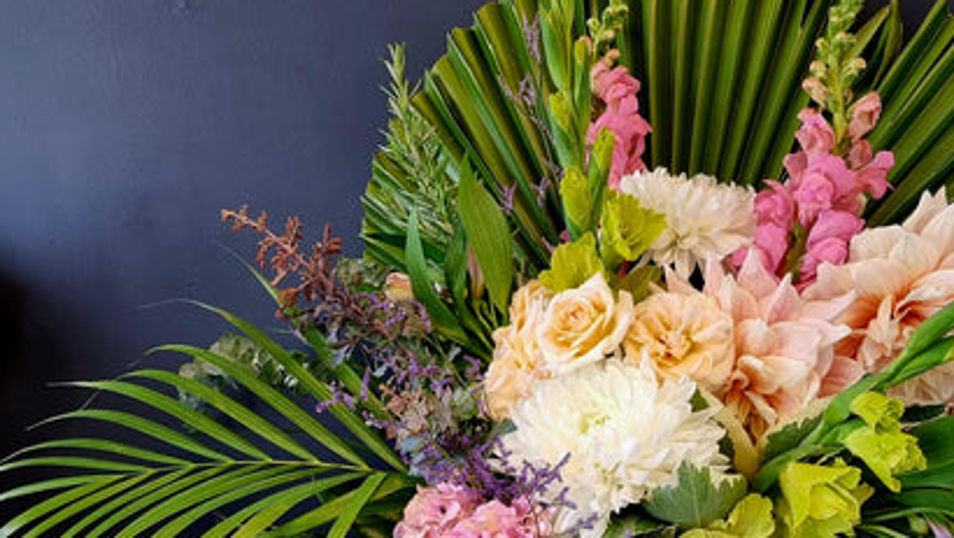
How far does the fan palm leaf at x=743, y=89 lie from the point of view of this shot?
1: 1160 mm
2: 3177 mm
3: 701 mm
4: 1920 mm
1: 1160 mm
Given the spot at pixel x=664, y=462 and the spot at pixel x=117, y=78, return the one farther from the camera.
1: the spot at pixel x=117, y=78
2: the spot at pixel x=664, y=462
1: the spot at pixel x=117, y=78
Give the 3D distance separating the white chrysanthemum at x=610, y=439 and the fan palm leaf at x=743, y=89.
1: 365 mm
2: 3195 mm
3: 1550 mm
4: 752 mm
1: 365 mm
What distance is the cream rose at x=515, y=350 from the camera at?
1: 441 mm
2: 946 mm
2: 946 mm
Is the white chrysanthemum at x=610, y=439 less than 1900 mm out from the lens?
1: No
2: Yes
2: Yes
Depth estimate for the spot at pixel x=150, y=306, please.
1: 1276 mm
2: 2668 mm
1: 1276 mm
